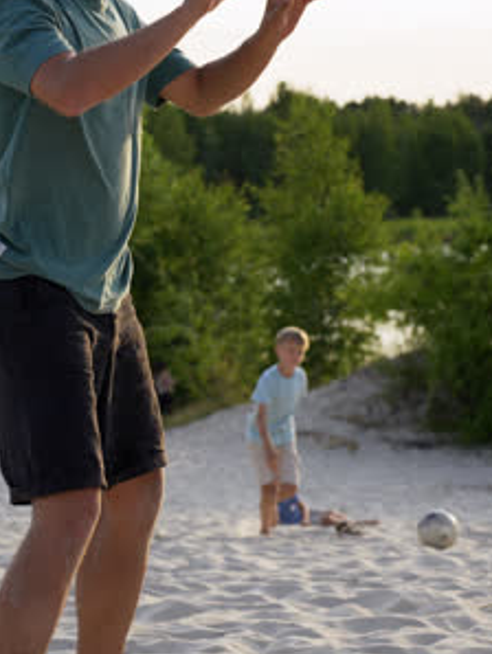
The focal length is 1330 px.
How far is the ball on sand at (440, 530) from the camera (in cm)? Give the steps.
Opposite edges: (417, 530), (459, 530)
Real size ≈ 22.9 cm
Size in pixels = 459 - 417 = 42 px
Distance = focal length * real size / size in pixels = 1330 * 22.9 / 42 = 725.2 cm
